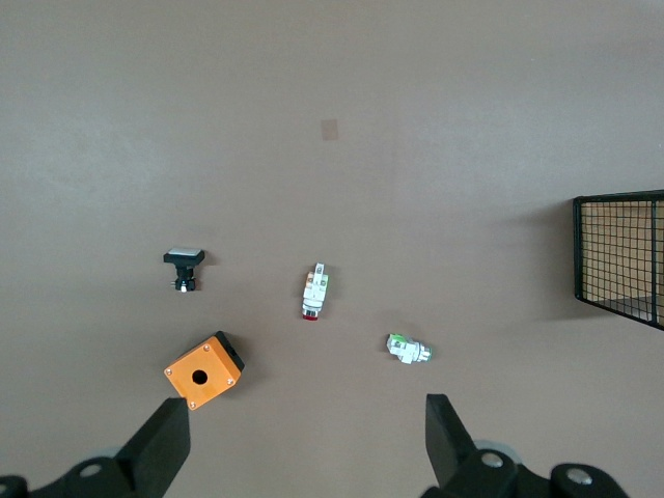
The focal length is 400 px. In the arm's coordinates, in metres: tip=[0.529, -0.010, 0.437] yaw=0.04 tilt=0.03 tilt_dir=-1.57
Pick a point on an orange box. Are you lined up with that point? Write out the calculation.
Orange box: at (211, 368)
Spot straight below the gripper: (329, 258)
Error right in the picture ≈ -0.167 m
Error up in the picture ≈ -0.143 m
Picture right, in the arm's axes = (cos(yaw), sin(yaw)) = (cos(0.04), sin(0.04)) = (0.999, 0.040)
Picture up, in the arm's axes = (-sin(yaw), cos(yaw)) = (-0.040, 0.999)
Move = error right × picture right + error up × picture up = -0.167 × (0.999, 0.040) + (-0.143) × (-0.040, 0.999) = (-0.161, -0.150) m
Goal = tip + move = (0.529, -0.010) + (-0.161, -0.150) = (0.368, -0.160) m
Length of the move = √((-0.161)² + (-0.150)²) = 0.220 m
Lined up (within 0.02 m)? 0.220 ≥ 0.02, so no
